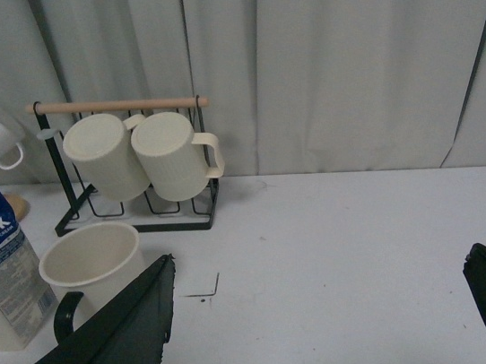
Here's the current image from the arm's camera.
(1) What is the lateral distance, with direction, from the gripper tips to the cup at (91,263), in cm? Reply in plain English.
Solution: Centering the tool tip on the cup at (91,263) calls for a sideways translation of 22.3 centimetres to the left.
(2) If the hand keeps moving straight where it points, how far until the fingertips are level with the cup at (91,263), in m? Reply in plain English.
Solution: Counting only the direction the gripper points, the cup at (91,263) is ahead of the jaw tips by 0.227 metres.
